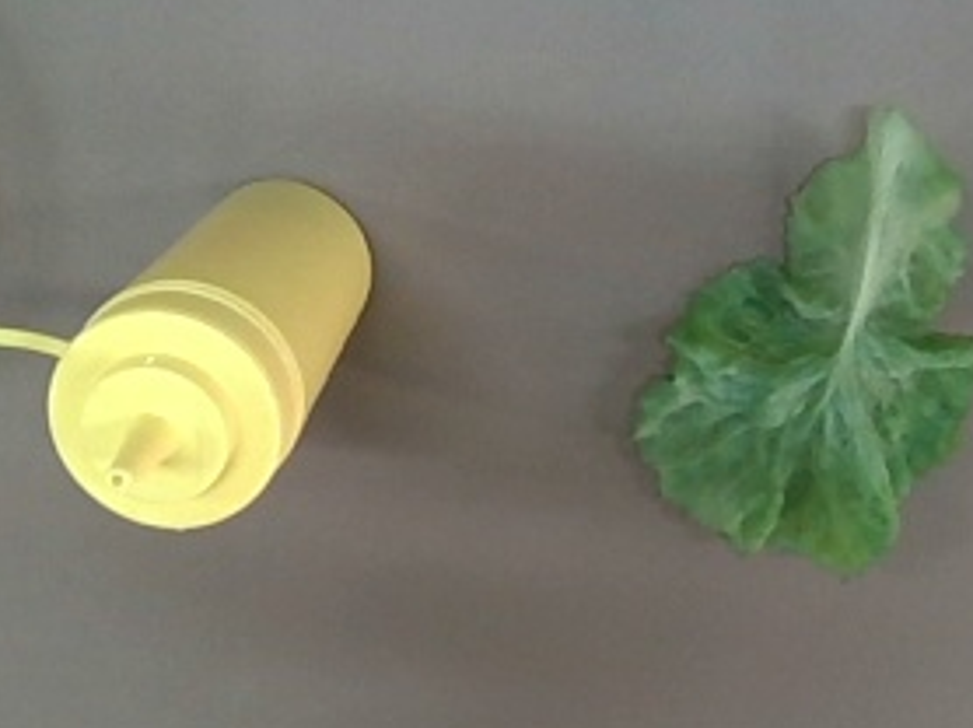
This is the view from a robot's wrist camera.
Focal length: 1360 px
Which way, right or left, would the lettuce leaf travel in the picture if someone kicked it straight at the yellow squeeze bottle at (187, 390)?
left
If this photo were mirrored left-to-right, would the yellow squeeze bottle at (187, 390) then appear to the right of the lettuce leaf?
yes
